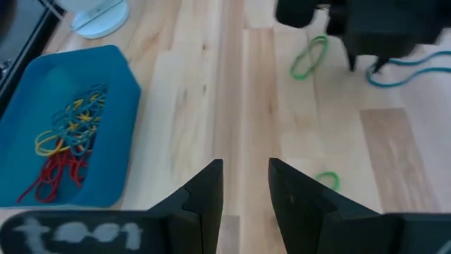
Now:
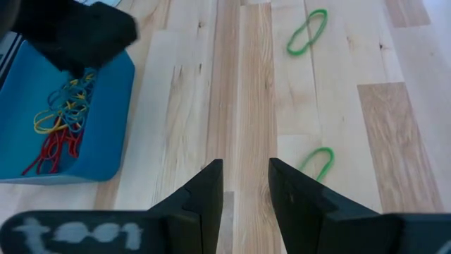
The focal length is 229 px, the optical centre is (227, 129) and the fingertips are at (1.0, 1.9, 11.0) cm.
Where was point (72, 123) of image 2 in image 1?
[74, 145]
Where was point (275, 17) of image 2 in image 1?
[277, 41]
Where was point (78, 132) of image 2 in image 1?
[81, 155]
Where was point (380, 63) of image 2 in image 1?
[381, 90]
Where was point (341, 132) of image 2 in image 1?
[345, 157]
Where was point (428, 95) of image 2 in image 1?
[428, 122]
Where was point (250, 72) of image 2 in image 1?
[254, 94]
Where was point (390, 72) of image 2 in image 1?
[392, 99]
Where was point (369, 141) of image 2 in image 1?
[372, 165]
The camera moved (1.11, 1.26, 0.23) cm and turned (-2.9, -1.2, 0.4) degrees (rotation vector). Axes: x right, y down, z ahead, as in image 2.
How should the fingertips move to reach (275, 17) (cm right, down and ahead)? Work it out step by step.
Same point in image 1: (277, 41)
Lens distortion: small
With the camera's turn undone = (277, 41) rotated by (2.9, 1.2, -0.4) degrees = (282, 27)
Disparity in y = 27 - 17 = 10 px
Pixels from centre = 27 - 129 = -102 px
Depth = (focal length * move down - pixels from centre * move ahead) / disparity = (229 * 1.26 - (-102) * 0.23) / 10 = (288.54 - (-23.46)) / 10 = 312 / 10 = 31.2 cm
Right of the camera ~ 6.6 cm
Down from the camera ~ -15.4 cm
From the fingertips = (right, down, depth) - fingertips = (6.6, -15.4, 31.2) - (1.0, 1.9, 11.0) = (5.6, -17.3, 20.2) cm
Between the fingers? no
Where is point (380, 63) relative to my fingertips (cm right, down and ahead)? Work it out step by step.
Same point in image 1: (381, 90)
Lens distortion: small, but the point shifts too little to triangulate reliably
Depth by eye ~ 25.2 cm
Right of the camera ~ 17.1 cm
Down from the camera ~ -7.4 cm
From the fingertips = (right, down, depth) - fingertips = (17.1, -7.4, 25.2) - (1.0, 1.9, 11.0) = (16.1, -9.3, 14.2) cm
Between the fingers? no
